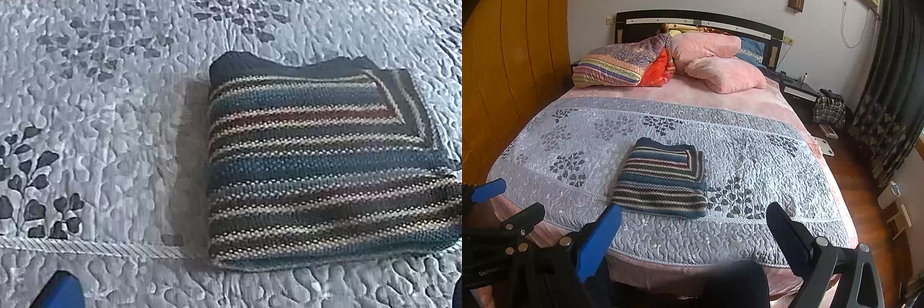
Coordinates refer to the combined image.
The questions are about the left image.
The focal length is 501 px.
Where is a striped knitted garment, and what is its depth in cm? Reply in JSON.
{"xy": [329, 163], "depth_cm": 48.3}
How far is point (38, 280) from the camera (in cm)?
42.5
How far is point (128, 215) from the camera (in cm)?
49.0
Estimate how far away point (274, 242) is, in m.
0.442
